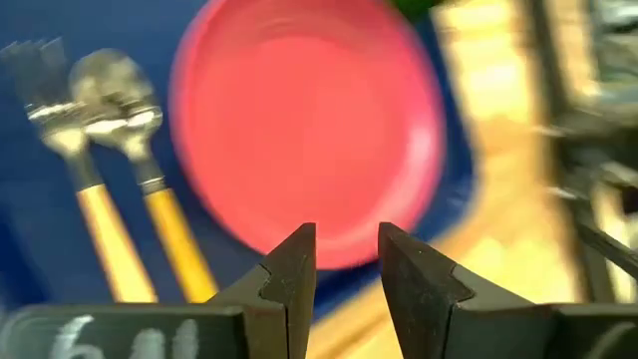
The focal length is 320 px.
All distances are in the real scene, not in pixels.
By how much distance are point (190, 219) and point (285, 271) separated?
196 mm

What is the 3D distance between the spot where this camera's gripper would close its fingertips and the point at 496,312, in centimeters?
6.4

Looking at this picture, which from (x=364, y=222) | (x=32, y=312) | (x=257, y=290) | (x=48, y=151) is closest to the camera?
(x=32, y=312)

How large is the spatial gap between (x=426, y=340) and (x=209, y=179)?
18.2 centimetres

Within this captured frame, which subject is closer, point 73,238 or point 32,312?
point 32,312

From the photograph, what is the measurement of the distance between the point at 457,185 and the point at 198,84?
311mm

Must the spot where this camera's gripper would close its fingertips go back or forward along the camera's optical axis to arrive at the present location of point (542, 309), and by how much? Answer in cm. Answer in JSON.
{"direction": "back", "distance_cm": 7.1}

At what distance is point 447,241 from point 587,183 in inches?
12.51

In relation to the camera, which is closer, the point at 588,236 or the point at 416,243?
the point at 416,243

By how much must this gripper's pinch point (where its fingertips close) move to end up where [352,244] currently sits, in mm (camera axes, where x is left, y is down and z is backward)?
(-17, 36, -175)

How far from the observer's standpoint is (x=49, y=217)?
0.20 m

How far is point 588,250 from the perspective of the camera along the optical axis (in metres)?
0.55

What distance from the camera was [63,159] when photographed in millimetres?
206

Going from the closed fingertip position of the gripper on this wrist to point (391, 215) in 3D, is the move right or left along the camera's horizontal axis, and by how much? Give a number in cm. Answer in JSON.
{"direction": "right", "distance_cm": 5.7}

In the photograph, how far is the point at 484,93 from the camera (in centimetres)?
42.5

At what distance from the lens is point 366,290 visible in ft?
1.07

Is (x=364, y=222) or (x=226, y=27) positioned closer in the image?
(x=226, y=27)

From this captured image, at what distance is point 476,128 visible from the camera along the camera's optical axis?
1.362 ft

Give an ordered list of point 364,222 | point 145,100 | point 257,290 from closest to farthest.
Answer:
point 257,290, point 145,100, point 364,222

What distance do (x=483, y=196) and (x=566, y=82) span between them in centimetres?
26.3

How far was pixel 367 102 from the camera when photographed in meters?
0.31

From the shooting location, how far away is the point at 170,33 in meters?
0.24

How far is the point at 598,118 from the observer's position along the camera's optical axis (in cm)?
51.0

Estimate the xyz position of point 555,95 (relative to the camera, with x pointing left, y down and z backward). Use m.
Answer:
(-0.374, -0.139, -0.510)

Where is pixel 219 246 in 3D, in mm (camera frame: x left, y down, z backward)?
(80, 51, -255)

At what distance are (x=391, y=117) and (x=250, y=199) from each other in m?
0.17

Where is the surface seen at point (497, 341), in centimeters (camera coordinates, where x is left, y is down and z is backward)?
(-2.6, 2.3, -4.7)
